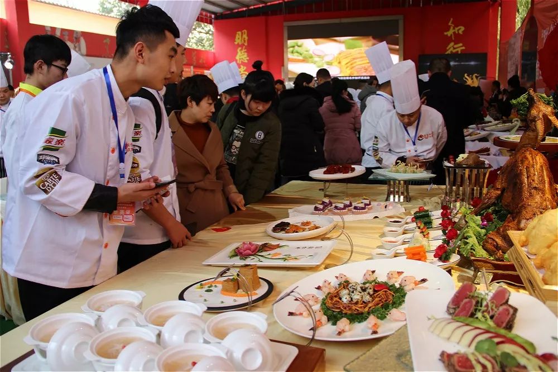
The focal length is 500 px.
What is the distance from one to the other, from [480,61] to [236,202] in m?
9.49

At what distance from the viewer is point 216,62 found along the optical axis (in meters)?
12.6

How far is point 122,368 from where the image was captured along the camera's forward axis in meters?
0.73

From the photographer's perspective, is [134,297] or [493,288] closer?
[134,297]

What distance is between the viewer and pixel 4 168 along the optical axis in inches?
190

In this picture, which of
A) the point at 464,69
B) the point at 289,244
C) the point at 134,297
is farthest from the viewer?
the point at 464,69

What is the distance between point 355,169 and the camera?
2.84 metres

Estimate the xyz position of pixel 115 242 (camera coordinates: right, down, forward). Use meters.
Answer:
(-0.52, 0.18, 1.59)

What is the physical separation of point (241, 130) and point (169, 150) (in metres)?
1.08

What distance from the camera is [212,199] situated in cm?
249

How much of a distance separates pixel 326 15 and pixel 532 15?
667 centimetres

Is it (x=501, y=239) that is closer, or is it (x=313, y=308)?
(x=313, y=308)

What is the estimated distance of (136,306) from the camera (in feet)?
3.49

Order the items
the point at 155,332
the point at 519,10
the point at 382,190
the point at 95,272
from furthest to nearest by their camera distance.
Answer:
1. the point at 519,10
2. the point at 382,190
3. the point at 95,272
4. the point at 155,332

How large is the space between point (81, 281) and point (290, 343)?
0.85 metres

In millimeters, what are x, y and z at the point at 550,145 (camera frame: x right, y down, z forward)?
(987, -147, 1821)

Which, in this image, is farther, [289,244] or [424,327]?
[289,244]

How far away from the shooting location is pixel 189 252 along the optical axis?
72.7 inches

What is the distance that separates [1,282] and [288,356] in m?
2.07

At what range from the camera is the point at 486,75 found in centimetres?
1064

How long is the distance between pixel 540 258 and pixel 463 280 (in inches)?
14.0

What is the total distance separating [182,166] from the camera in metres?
2.43

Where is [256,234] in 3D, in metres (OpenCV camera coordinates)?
(-0.09, 0.20, 2.10)
